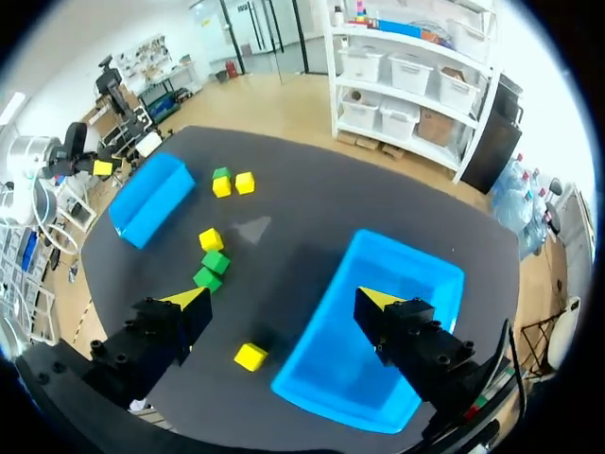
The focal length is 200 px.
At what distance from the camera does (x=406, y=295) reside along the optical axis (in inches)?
9.66

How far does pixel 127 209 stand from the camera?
1.401 ft

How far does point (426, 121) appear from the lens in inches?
43.13

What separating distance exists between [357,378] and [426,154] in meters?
1.51

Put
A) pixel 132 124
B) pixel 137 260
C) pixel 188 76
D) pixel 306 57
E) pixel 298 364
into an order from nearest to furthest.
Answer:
pixel 298 364 → pixel 137 260 → pixel 132 124 → pixel 306 57 → pixel 188 76

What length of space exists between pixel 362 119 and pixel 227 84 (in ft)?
10.01

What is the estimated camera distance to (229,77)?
10.440 ft

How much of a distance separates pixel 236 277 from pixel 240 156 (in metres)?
0.31

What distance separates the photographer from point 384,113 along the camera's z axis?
116.4cm

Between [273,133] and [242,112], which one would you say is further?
[242,112]

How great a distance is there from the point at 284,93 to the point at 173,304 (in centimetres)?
283.8

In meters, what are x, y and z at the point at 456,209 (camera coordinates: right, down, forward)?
(0.338, -0.023, 0.304)

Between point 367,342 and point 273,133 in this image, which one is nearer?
point 367,342

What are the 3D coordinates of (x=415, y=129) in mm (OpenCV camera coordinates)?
(1002, -735, 1254)

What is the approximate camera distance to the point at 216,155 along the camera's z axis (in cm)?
51.3

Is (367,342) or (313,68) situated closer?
(367,342)

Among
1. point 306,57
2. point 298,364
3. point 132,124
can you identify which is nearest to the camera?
point 298,364

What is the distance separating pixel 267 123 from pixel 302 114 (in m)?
0.39

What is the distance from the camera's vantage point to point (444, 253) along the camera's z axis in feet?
0.88

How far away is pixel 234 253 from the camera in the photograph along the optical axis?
0.34 metres

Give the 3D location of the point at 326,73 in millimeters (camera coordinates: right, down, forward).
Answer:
(576, -2357, 2529)

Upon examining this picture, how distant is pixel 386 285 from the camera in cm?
26.1

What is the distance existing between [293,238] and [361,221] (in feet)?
0.40
